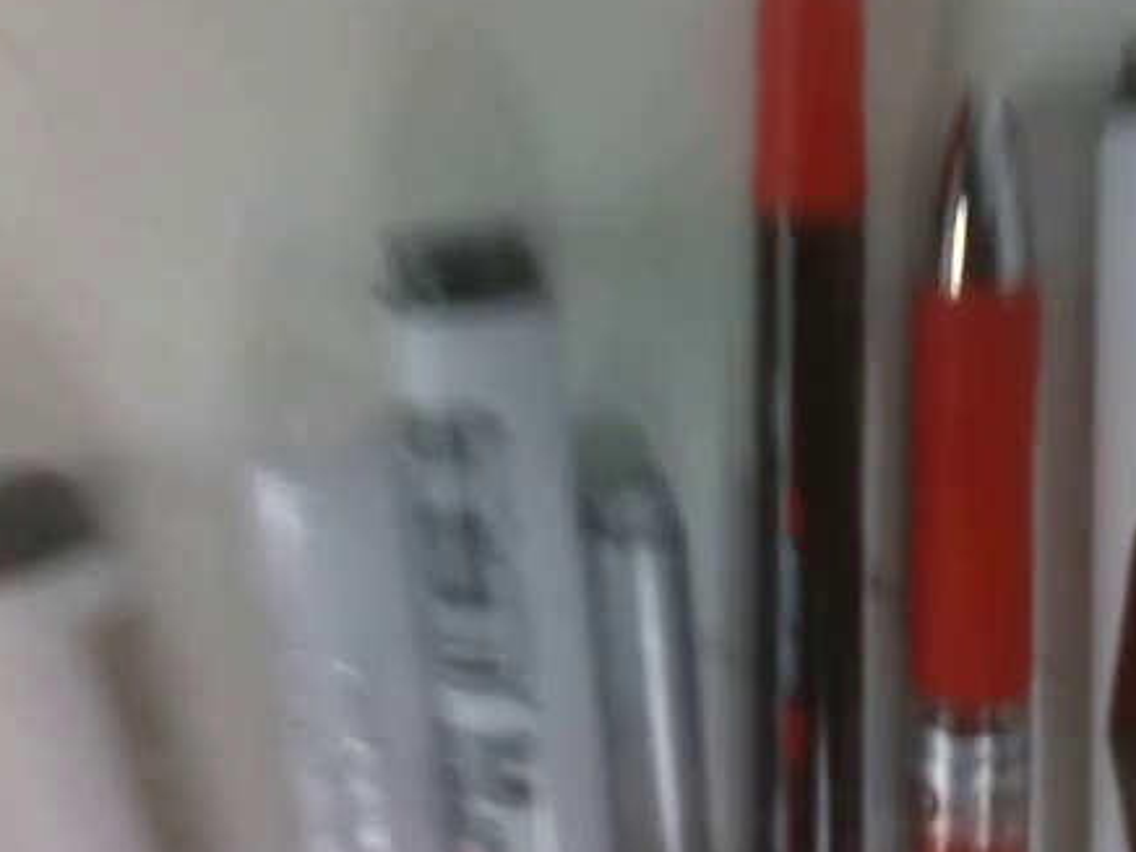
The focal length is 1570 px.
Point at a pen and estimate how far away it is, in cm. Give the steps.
Pixel: (806, 673)
Opposite edges: (758, 412), (862, 413)
Span in pixels = sqrt((862 - 758)**2 + (413 - 412)**2) = 104 px
Actual span ~ 1.1 cm
Depth = focal length * actual span / span in pixels = 1570 * 1.1 / 104 = 16.6 cm
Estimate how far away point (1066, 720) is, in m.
0.181
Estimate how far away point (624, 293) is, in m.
0.173
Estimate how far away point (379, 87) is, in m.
0.171
